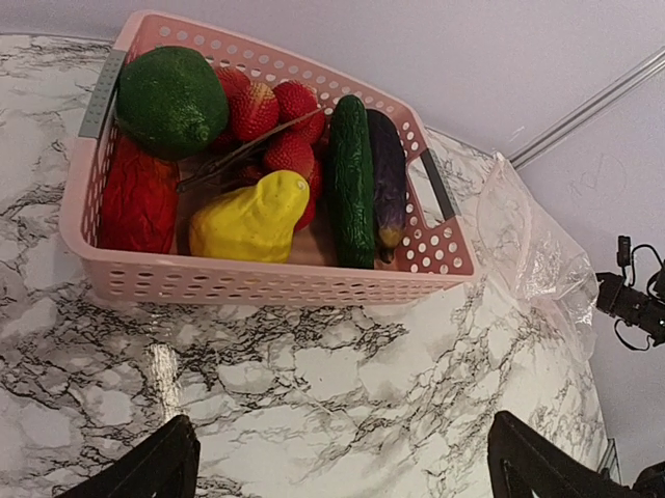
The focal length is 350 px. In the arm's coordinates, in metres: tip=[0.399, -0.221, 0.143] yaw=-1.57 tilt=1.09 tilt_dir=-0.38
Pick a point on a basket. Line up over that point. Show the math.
Basket: pixel (434, 259)
Where the gripper would land: (216, 435)
Offset right in the picture ~ 0.166 m
Offset up in the picture ~ 0.155 m
Picture right, in the arm's axes = (cos(yaw), sin(yaw)) = (cos(-1.57), sin(-1.57)) = (0.001, -1.000)
Picture up, in the arm's axes = (-sin(yaw), cos(yaw)) = (1.000, 0.001)
Move = offset right * picture right + offset up * picture up = 0.166 * (0.001, -1.000) + 0.155 * (1.000, 0.001) = (0.155, -0.166) m
New position = tip + move = (0.399, -0.221) + (0.155, -0.166) = (0.554, -0.387) m
Distance to move = sqrt(0.155**2 + (-0.166)**2) = 0.227 m
Already lined up (within 0.02 m)? 0.227 >= 0.02, so no
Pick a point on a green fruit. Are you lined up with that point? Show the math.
Green fruit: pixel (171, 106)
Where the gripper would land: (216, 435)
Offset right in the picture ~ -0.077 m
Offset up in the picture ~ 0.140 m
Picture right, in the arm's axes = (cos(yaw), sin(yaw)) = (cos(-1.57), sin(-1.57)) = (0.001, -1.000)
Picture up, in the arm's axes = (-sin(yaw), cos(yaw)) = (1.000, 0.001)
Move = offset right * picture right + offset up * picture up = -0.077 * (0.001, -1.000) + 0.140 * (1.000, 0.001) = (0.140, 0.077) m
New position = tip + move = (0.399, -0.221) + (0.140, 0.077) = (0.539, -0.144) m
Distance to move = sqrt(0.140**2 + 0.077**2) = 0.160 m
Lined up (within 0.02 m)? 0.160 >= 0.02, so no
